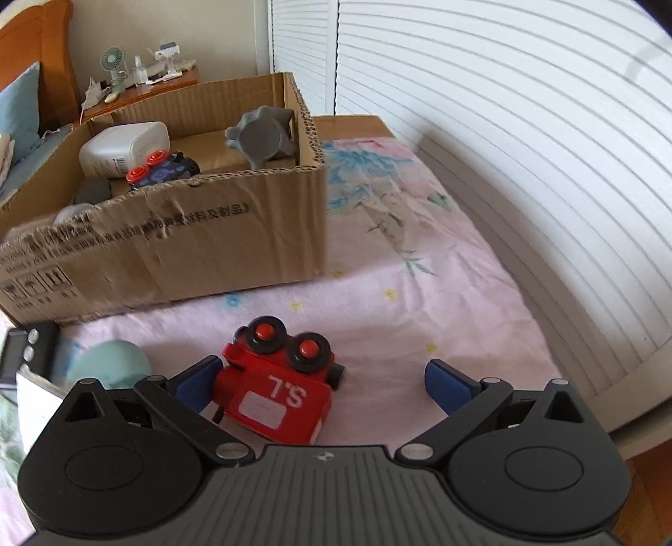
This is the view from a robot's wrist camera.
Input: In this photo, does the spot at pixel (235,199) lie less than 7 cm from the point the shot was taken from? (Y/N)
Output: N
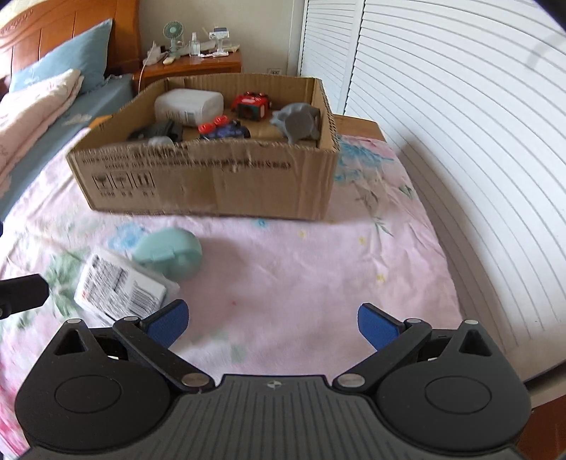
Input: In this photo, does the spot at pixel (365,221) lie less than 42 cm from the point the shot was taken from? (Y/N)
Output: Y
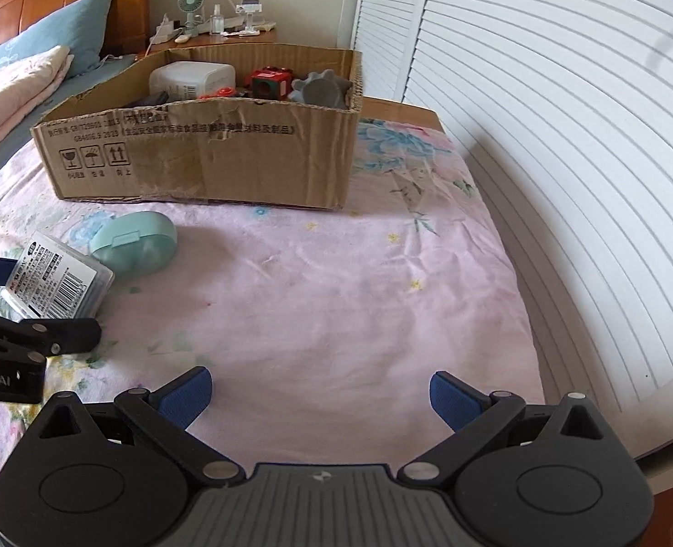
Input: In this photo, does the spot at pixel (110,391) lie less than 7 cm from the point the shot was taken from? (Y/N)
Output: N
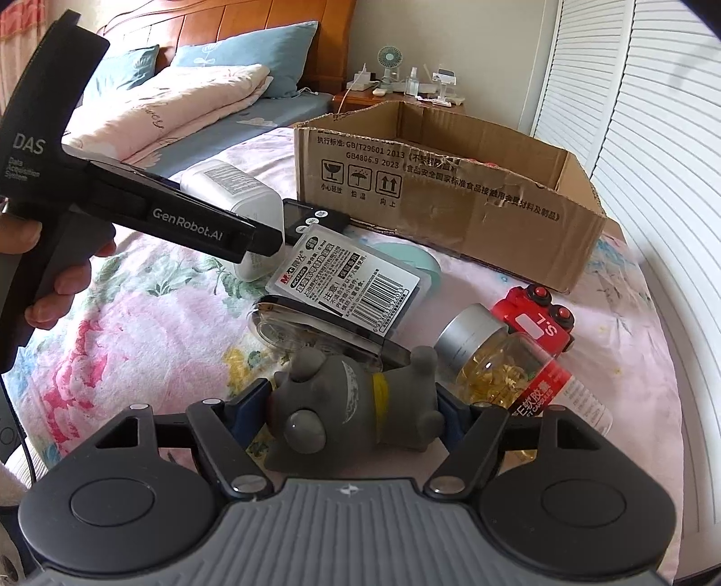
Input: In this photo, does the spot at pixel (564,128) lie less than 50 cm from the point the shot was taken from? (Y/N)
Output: N
